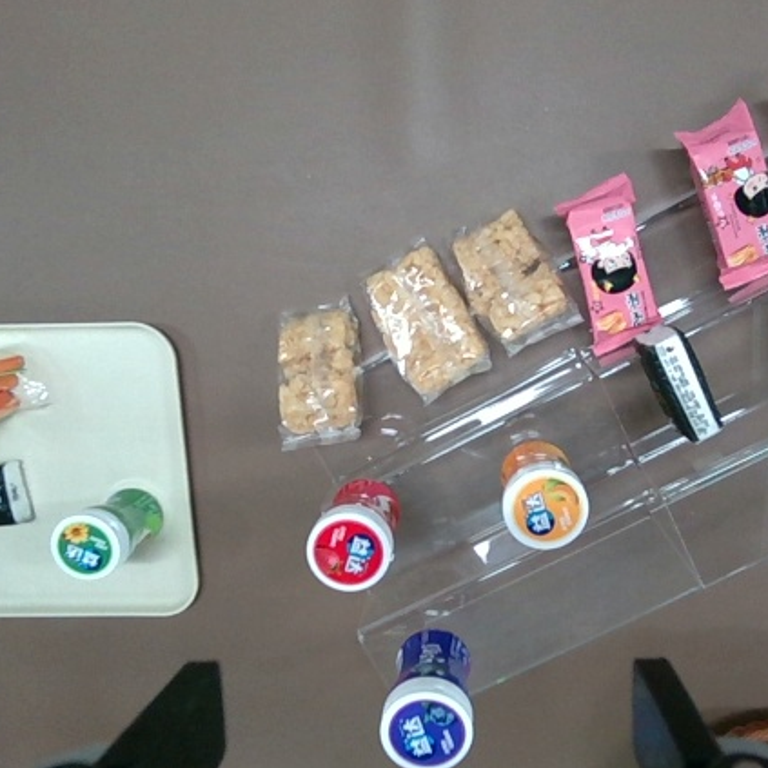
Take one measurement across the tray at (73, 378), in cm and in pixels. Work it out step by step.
Physical size: about 26.9 cm
Edge pixels: (42, 324), (44, 617)
Size in pixels = sqrt((44 - 42)^2 + (617 - 324)^2) = 293 px
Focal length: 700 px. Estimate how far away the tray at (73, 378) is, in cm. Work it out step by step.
Distance from the camera = focal length * physical size / size in pixels = 700 * 26.9 / 293 = 64.3 cm
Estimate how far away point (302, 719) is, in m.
0.665
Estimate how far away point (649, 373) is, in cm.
48.2
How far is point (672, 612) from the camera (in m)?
0.642
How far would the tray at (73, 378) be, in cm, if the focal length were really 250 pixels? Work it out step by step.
Distance from the camera = focal length * physical size / size in pixels = 250 * 26.9 / 293 = 23.0 cm
